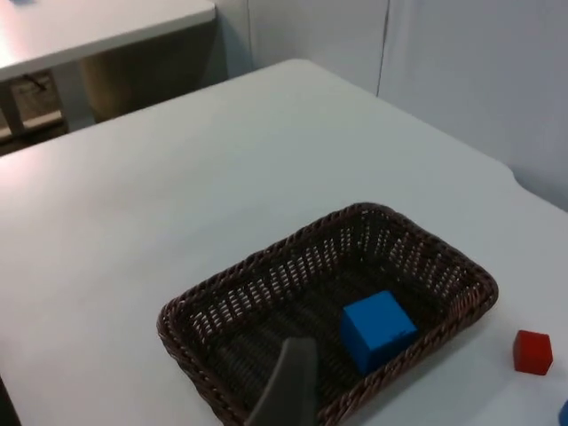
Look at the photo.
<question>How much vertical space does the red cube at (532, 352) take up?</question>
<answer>29mm</answer>
